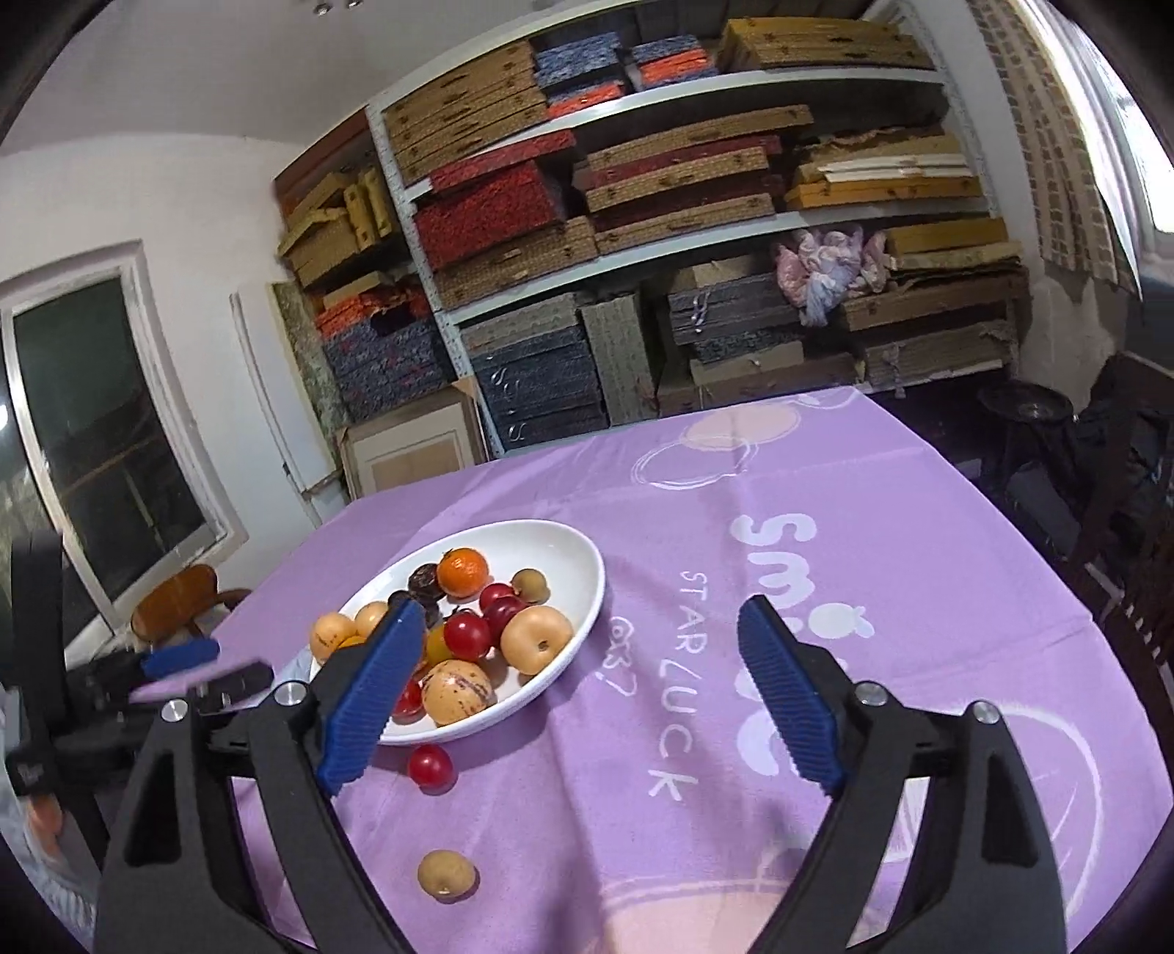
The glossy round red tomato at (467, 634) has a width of 0.033 metres.
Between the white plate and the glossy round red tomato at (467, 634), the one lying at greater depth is the white plate.
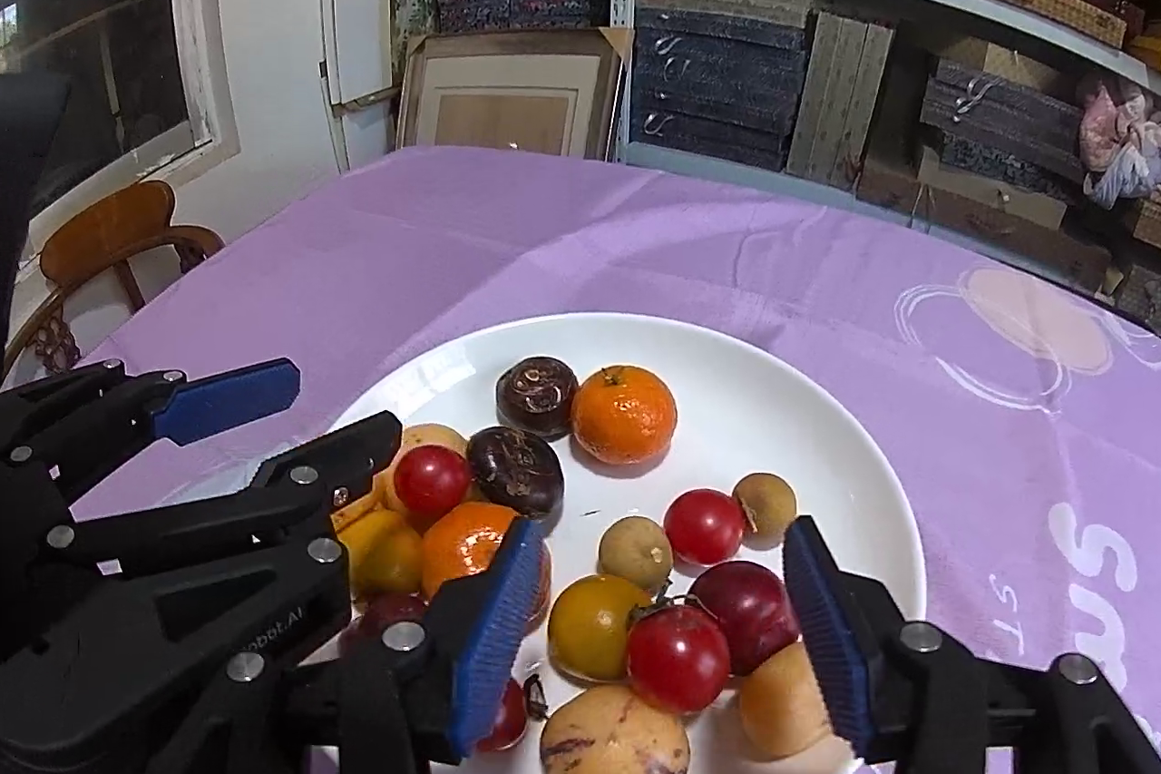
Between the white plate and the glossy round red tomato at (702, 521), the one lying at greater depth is the white plate.
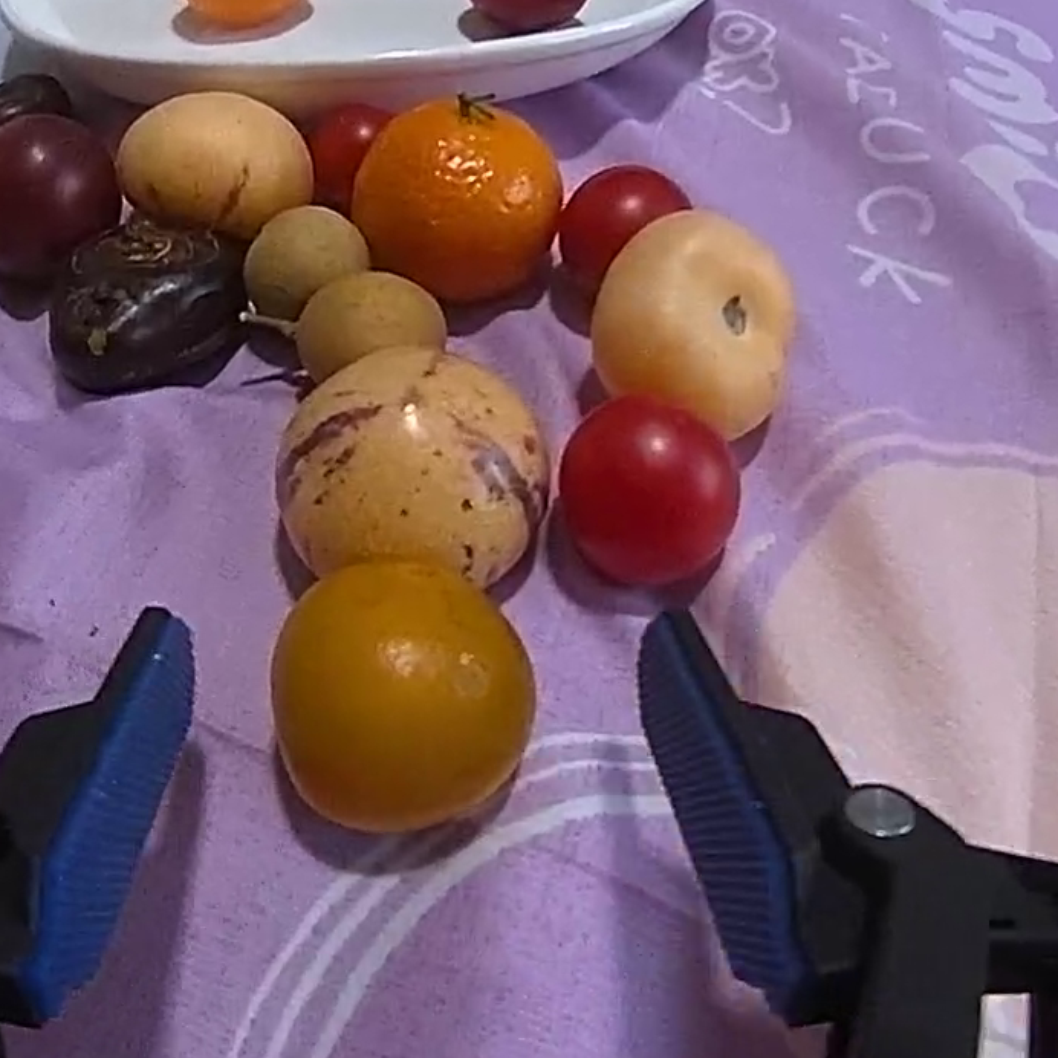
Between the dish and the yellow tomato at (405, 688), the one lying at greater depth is the dish.
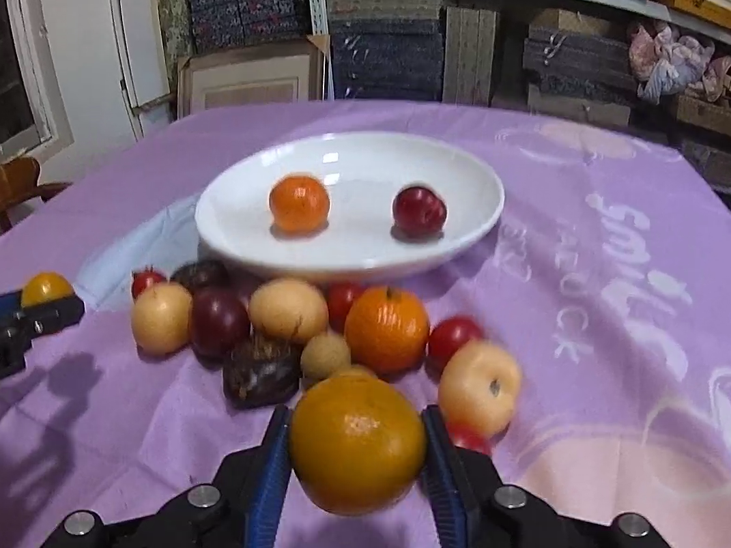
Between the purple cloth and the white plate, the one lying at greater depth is the white plate.
